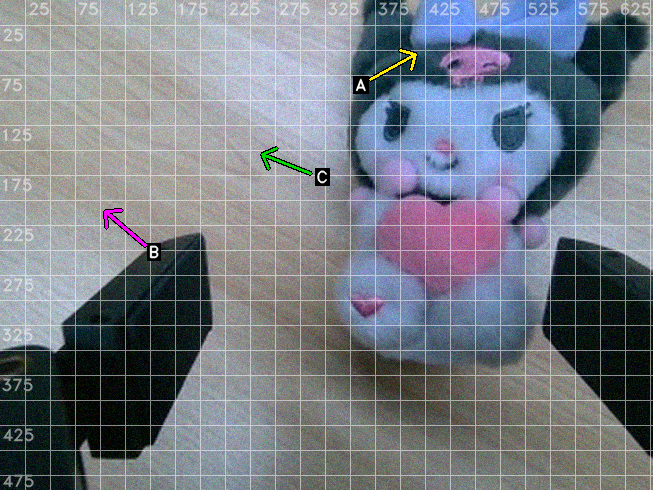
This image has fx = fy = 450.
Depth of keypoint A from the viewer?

128 millimeters

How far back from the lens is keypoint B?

164 millimeters

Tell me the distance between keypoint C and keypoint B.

61 millimeters

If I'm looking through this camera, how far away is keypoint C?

167 millimeters

